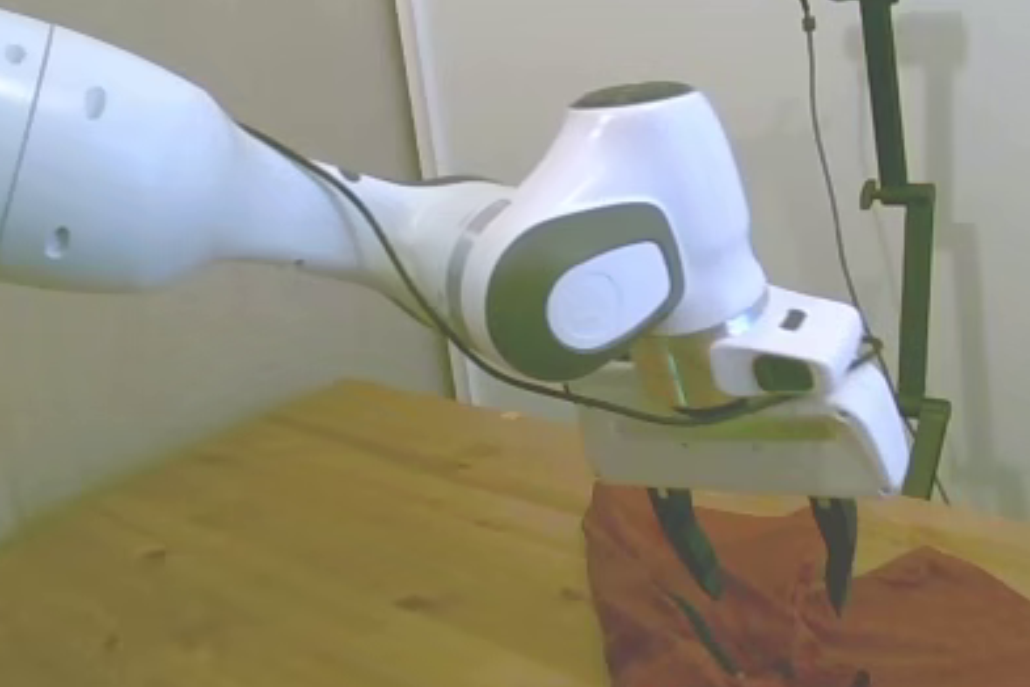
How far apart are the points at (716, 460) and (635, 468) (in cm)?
5.9
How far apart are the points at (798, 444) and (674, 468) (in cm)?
8.6
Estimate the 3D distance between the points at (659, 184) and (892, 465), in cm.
20.2
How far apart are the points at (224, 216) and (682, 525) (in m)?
0.38
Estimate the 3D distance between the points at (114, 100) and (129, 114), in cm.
0.7
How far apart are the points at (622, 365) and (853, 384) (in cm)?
14.6
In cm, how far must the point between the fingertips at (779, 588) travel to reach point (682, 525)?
7.4
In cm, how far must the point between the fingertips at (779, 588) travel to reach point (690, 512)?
7.8
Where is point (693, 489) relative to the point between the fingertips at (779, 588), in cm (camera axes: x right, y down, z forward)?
-5.7, -6.5, -0.3
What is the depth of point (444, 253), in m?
0.56
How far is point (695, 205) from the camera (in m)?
0.55
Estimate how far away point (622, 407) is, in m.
0.65
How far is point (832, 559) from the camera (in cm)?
63.3
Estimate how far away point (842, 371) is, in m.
0.56
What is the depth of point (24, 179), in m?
0.41
